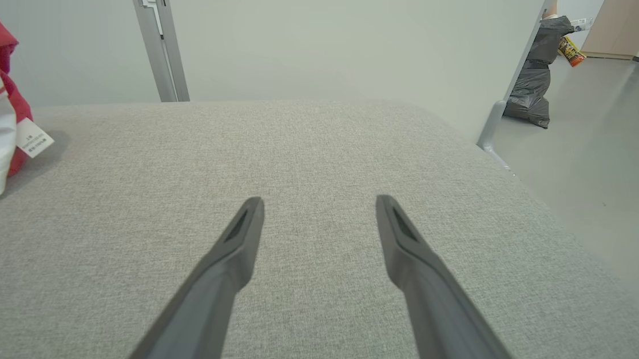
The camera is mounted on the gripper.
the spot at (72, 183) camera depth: 249 millimetres
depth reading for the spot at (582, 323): 200 millimetres
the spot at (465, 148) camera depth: 385 millimetres
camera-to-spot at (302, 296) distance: 190 millimetres
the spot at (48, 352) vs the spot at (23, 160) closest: the spot at (48, 352)
